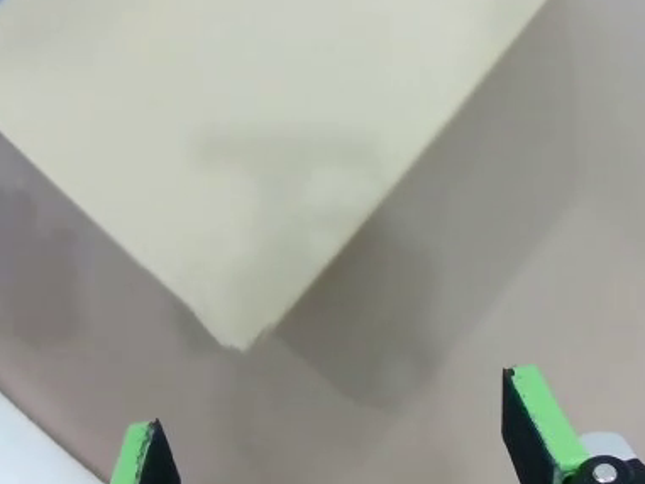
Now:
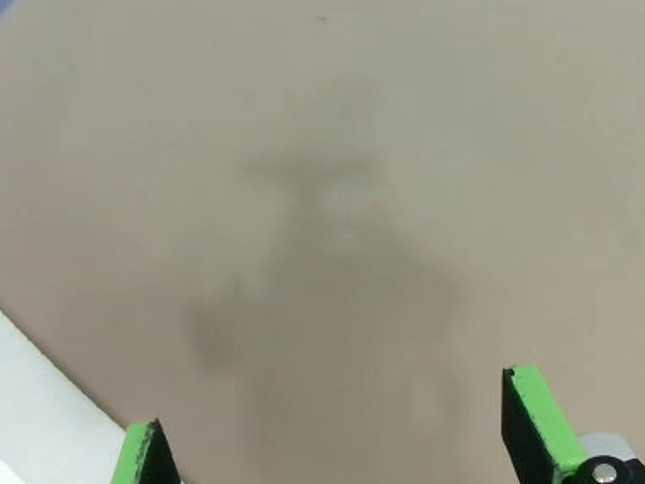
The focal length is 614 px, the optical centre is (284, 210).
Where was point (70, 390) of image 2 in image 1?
[83, 475]
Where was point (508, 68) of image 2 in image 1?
[498, 151]
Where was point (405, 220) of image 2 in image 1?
[399, 307]
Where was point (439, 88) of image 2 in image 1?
[430, 176]
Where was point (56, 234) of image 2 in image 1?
[59, 329]
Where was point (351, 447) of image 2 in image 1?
out of view
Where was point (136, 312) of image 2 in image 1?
[142, 401]
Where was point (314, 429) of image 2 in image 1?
out of view
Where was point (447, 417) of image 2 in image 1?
out of view
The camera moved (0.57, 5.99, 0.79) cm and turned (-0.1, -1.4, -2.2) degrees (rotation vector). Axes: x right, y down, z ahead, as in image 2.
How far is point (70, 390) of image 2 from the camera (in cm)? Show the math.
Same point in image 1: (83, 475)
Lens distortion: too large to triangulate
Depth by eye ≈ 38.6 cm
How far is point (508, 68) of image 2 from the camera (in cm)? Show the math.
Same point in image 1: (498, 151)
Lens distortion: too large to triangulate
Depth by eye ≈ 38.3 cm
